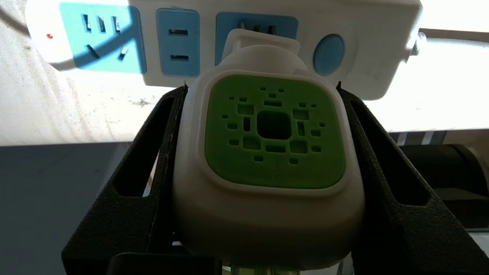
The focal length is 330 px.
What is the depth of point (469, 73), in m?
0.181
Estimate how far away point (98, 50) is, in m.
0.157
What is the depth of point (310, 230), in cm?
7.8
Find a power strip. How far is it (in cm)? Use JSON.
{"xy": [131, 20], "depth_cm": 14.6}
